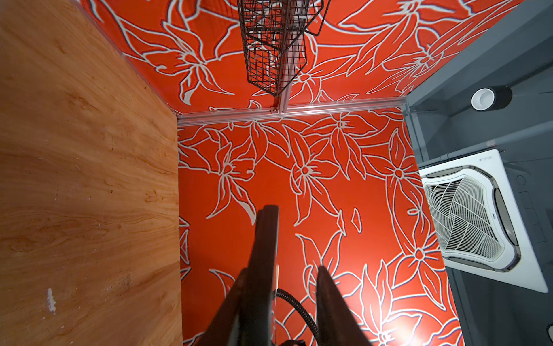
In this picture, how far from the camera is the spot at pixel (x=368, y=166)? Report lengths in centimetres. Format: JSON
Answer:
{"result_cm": 78.7}
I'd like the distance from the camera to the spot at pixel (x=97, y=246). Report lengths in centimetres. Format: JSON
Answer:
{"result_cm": 31.0}
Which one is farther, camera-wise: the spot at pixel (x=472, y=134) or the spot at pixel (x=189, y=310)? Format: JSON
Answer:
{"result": "spot at pixel (x=472, y=134)"}
